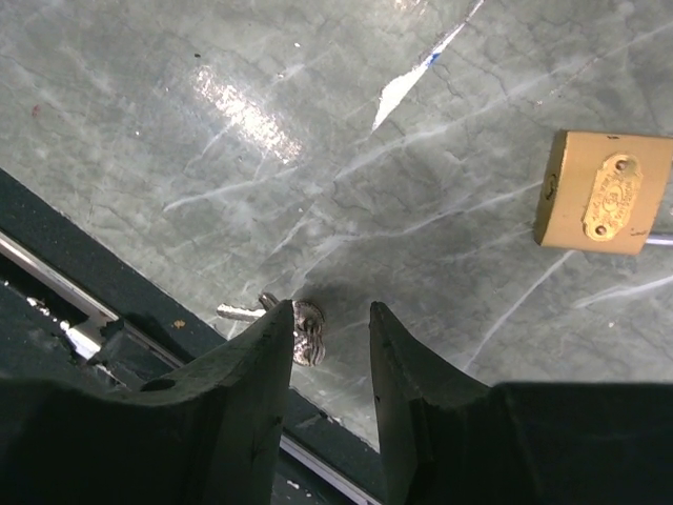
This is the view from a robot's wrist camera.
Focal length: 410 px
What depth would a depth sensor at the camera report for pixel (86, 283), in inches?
6.9 inches.
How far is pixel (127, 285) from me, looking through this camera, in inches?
6.8 inches.
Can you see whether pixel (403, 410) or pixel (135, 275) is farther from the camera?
Pixel (135, 275).
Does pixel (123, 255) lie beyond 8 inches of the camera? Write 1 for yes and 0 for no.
0
